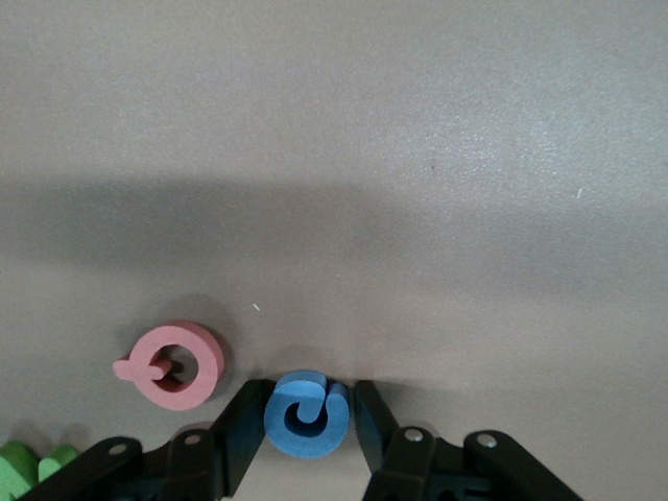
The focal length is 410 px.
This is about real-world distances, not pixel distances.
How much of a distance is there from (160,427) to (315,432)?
64 millimetres

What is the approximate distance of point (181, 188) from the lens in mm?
142

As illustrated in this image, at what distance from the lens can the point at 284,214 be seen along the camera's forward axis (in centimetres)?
14.3

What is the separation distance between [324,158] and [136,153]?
6.6 cm

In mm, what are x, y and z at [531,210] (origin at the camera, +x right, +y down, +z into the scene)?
(68, -15, 140)

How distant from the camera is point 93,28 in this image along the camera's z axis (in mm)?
134

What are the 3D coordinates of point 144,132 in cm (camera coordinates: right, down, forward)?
(-6.7, -4.2, 14.0)

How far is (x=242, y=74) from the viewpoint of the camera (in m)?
0.135

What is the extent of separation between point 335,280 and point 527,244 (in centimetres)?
6.9

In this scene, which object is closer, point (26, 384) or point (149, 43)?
point (149, 43)

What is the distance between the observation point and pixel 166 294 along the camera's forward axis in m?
0.149

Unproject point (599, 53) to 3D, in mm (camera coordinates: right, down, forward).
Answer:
(86, -65, 131)

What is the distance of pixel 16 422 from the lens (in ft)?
0.524

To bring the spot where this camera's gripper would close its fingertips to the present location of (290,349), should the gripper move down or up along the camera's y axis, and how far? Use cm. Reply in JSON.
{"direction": "up", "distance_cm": 2.4}

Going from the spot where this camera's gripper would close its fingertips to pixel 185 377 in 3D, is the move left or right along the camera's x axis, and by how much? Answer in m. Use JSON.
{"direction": "left", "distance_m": 0.047}

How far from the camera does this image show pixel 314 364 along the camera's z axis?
0.152 meters

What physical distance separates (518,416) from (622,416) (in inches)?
1.54

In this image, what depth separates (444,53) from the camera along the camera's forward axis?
0.434 feet

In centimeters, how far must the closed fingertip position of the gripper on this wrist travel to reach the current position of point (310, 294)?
4.7

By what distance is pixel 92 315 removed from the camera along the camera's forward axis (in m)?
0.151

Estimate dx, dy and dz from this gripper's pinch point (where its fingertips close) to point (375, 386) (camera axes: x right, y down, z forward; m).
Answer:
(0.025, -0.010, -0.016)

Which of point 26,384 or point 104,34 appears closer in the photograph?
point 104,34

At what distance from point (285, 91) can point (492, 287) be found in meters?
0.100
